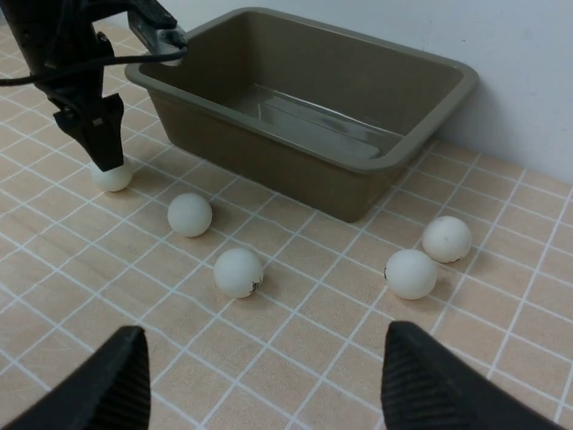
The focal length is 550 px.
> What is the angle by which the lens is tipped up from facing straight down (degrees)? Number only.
49
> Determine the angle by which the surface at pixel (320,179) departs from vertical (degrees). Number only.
17
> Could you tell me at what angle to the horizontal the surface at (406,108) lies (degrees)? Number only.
84
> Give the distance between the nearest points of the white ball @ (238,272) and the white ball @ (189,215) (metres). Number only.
0.054
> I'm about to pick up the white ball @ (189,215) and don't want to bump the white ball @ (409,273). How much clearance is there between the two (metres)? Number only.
0.156
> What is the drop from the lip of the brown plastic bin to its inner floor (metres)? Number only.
0.089
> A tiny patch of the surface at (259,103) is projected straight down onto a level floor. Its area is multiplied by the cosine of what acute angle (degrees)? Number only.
1
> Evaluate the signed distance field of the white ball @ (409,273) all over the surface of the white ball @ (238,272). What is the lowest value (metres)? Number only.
0.097
